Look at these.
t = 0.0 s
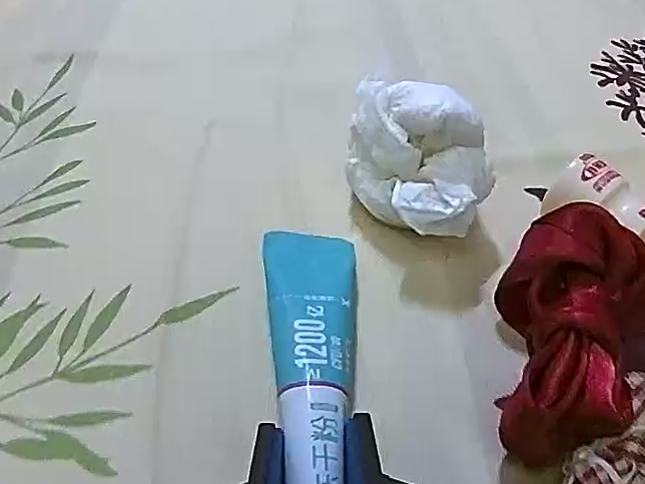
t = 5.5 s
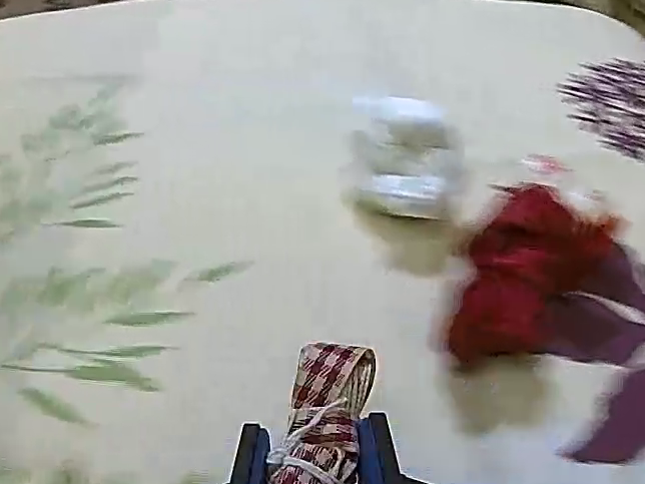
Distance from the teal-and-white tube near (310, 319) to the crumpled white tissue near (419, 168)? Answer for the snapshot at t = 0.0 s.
Approximately 52mm
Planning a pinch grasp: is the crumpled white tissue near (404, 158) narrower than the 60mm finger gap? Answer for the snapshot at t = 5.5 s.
Yes
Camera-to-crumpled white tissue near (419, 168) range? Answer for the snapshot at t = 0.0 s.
Approximately 157mm
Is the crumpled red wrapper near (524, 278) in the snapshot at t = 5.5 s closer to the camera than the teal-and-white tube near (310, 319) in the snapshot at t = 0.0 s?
No
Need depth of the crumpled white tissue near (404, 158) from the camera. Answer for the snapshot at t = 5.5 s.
Approximately 199mm
